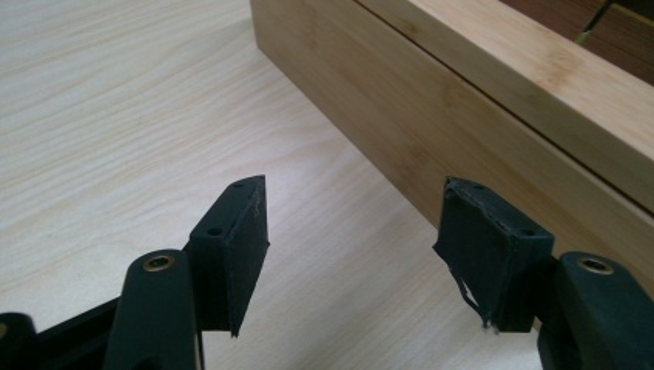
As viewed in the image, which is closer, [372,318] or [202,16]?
[372,318]

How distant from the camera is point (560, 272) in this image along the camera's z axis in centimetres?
6.4

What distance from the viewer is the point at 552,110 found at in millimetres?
85

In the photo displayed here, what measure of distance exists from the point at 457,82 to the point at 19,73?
256 millimetres

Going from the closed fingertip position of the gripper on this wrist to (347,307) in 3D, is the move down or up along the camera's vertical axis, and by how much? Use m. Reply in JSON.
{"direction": "down", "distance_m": 0.043}

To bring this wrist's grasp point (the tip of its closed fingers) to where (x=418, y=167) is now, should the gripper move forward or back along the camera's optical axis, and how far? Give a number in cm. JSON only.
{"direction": "forward", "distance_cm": 3.1}

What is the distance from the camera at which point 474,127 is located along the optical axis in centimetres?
10.9

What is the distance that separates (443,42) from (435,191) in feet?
0.209

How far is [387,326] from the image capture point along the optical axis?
135 millimetres

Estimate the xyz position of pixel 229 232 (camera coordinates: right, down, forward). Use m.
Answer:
(-0.021, 0.010, 0.071)

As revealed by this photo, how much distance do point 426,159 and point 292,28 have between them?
9.9cm

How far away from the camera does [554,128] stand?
0.287ft

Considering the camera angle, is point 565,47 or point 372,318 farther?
point 372,318

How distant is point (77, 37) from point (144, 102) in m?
0.086

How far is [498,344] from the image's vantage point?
132 millimetres

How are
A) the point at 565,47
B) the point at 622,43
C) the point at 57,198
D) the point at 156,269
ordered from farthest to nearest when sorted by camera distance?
the point at 57,198 > the point at 622,43 > the point at 565,47 > the point at 156,269

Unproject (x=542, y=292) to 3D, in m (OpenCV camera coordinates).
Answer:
(0.044, 0.022, 0.067)

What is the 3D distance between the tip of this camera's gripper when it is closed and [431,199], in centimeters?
5.2

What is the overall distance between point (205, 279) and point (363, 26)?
107 mm

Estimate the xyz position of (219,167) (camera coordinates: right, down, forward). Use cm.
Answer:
(-5.6, -0.9, 17.4)

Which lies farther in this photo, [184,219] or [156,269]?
[184,219]

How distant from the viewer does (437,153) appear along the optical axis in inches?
5.15

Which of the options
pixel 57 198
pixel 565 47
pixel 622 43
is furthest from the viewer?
pixel 57 198

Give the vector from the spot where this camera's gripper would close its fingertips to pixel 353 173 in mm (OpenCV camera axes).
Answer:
(4, -13, 60)

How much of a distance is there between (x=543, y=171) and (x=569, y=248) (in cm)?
2.7

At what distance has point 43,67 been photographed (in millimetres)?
210

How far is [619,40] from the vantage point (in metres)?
0.129
